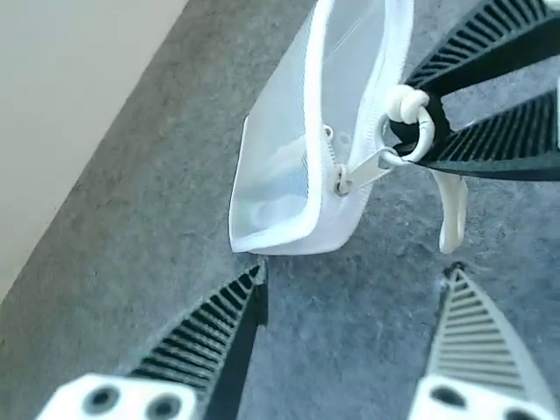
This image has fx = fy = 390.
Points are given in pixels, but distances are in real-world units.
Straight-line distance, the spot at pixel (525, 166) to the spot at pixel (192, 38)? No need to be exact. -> 41 centimeters.
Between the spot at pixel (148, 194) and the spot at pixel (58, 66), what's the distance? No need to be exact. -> 19 centimeters.
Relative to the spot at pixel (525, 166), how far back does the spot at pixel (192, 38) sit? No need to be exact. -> 33 centimeters.
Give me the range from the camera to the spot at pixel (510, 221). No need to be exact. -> 25 centimeters.
